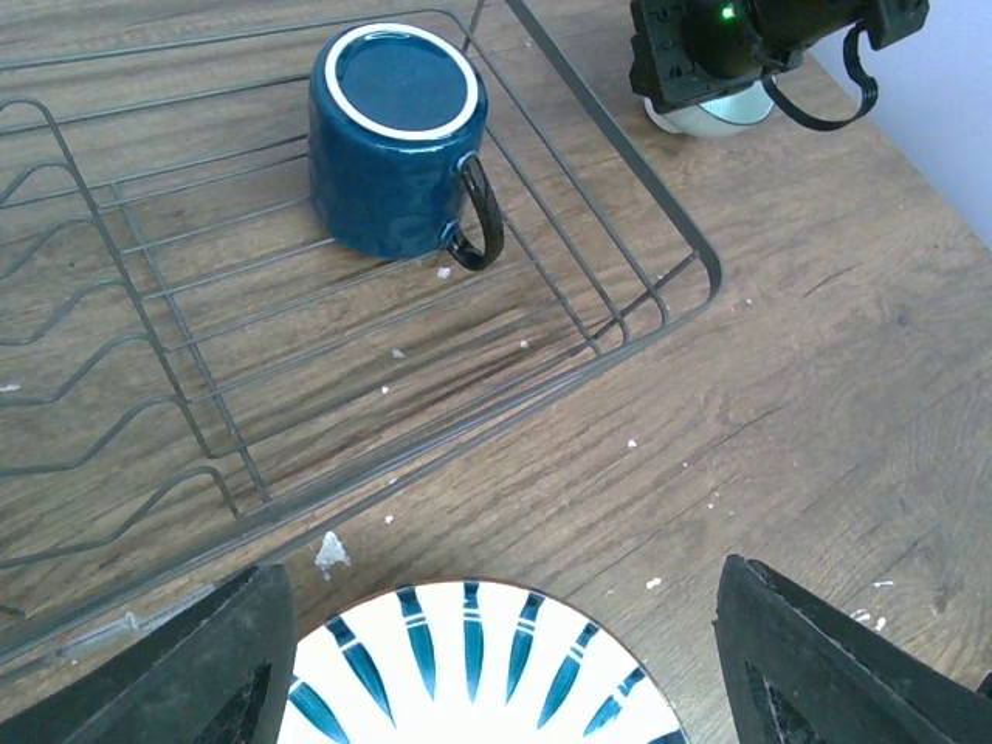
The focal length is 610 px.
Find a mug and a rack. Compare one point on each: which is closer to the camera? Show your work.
Mug: at (397, 99), depth: about 27.6 cm
Rack: at (222, 378), depth: about 30.7 cm
Depths: 27.6 < 30.7
Closer to the camera: mug
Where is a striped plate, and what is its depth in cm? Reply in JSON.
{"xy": [473, 662], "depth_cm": 24.4}
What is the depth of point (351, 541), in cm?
29.1
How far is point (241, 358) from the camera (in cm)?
31.4
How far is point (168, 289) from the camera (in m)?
0.31
